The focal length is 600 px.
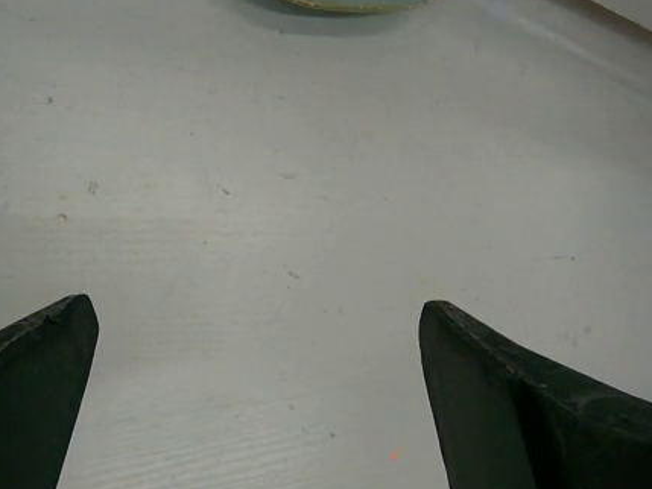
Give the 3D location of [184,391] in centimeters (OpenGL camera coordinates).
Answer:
(-6.8, -7.0, -28.2)

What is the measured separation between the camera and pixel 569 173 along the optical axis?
0.426 m

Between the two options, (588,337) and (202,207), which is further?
(588,337)

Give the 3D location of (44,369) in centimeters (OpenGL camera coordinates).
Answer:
(-5.7, -2.5, -11.6)

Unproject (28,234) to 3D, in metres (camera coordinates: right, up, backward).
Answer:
(-0.134, 0.004, -0.257)

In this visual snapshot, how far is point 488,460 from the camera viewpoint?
0.338 feet

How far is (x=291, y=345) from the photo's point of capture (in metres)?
0.311

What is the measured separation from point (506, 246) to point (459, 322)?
280mm

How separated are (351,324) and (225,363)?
75 millimetres

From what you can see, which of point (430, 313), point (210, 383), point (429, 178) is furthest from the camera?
point (429, 178)

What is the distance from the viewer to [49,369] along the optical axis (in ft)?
0.389

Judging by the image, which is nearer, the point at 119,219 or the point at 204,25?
the point at 119,219

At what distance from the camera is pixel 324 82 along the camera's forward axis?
0.342 m

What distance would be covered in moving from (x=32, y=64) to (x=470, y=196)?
0.259 meters

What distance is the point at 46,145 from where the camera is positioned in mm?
266

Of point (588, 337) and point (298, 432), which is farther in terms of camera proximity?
point (588, 337)

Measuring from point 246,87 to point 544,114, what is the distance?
219 mm

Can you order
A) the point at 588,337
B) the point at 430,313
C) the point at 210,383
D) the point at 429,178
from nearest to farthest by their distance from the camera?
1. the point at 430,313
2. the point at 210,383
3. the point at 429,178
4. the point at 588,337

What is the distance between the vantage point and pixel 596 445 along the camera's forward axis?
6.9 centimetres

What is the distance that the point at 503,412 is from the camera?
0.096 meters

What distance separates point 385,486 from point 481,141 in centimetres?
21.8

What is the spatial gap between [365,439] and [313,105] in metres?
0.186

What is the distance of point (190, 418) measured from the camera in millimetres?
282
